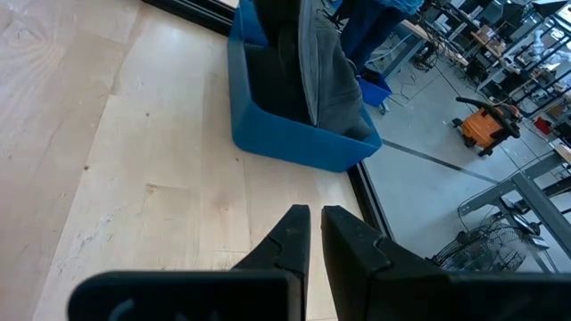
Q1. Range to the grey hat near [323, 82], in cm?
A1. roughly 35.0 centimeters

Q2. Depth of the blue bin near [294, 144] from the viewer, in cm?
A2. roughly 33.1 centimeters

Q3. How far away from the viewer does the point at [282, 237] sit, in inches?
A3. roughly 2.9 inches

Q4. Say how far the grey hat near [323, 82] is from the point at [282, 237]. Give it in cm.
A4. roughly 30.3 centimeters

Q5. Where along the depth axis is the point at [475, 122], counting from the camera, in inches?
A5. roughly 133.0 inches

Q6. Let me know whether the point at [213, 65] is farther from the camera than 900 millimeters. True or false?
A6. false

